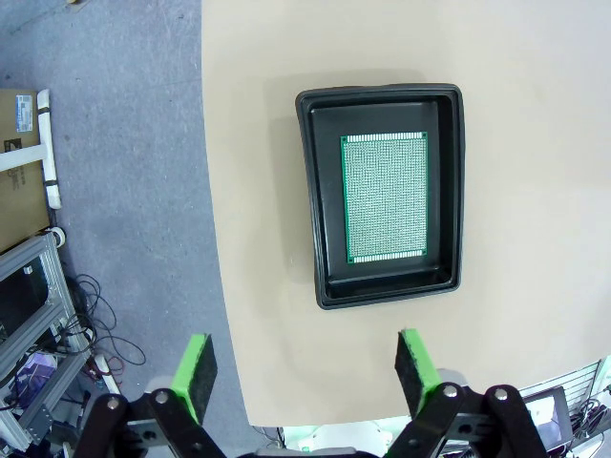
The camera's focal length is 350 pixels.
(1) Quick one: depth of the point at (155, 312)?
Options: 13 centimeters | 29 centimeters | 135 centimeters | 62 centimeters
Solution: 135 centimeters
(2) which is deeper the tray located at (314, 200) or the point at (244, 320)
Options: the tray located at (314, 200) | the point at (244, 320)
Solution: the point at (244, 320)
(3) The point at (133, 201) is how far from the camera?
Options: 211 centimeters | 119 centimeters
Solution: 119 centimeters
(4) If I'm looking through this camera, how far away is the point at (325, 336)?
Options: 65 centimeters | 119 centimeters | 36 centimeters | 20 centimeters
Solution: 36 centimeters
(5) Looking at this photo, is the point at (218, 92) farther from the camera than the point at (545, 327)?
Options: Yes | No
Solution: No
